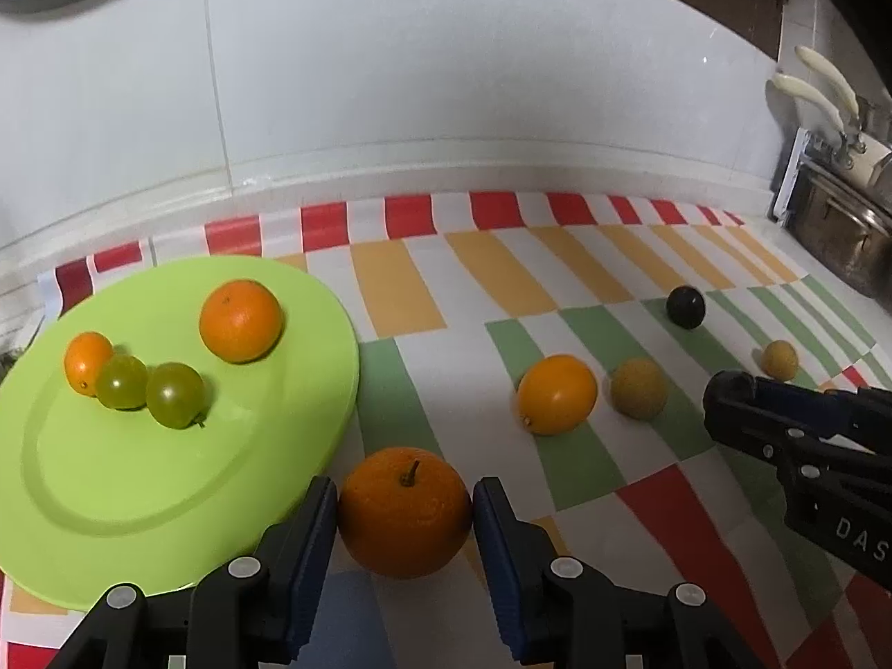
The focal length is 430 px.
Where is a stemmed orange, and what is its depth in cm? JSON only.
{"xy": [402, 511], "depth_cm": 11.0}
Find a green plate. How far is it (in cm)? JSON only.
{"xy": [83, 491], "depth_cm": 14.4}
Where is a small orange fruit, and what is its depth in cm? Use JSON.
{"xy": [88, 361], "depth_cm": 16.9}
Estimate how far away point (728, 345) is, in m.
0.222
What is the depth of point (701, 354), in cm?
21.4
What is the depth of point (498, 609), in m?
0.083
